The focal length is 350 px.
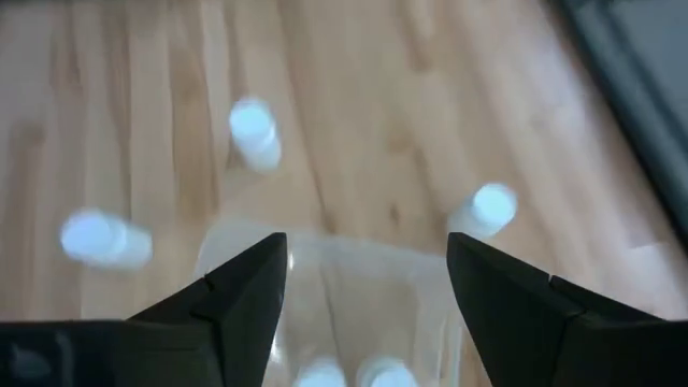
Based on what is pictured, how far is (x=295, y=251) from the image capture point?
0.344 m

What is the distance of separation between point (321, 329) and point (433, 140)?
0.761 feet

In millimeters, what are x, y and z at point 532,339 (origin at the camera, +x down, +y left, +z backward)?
(29, -38, -68)

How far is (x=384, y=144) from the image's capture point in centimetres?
38.9

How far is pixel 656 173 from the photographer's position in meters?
0.375

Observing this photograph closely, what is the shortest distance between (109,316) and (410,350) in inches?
10.91

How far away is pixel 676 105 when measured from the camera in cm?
40.0

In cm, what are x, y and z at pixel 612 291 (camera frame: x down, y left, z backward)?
(10.1, -27.3, -34.9)

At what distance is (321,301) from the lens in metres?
0.329

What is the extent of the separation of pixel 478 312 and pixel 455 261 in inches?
0.65

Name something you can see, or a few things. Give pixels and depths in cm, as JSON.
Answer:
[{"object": "basket", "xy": [321, 268], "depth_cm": 34.0}]

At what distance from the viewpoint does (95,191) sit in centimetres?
35.8

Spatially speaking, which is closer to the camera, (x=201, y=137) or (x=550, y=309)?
(x=550, y=309)

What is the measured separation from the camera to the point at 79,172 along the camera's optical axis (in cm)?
36.4

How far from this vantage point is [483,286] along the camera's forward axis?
8.5 cm

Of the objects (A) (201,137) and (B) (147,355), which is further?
(A) (201,137)

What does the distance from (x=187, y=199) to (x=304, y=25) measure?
259 mm

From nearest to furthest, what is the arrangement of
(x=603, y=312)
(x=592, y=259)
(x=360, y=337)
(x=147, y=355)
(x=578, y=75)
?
(x=147, y=355)
(x=603, y=312)
(x=360, y=337)
(x=592, y=259)
(x=578, y=75)
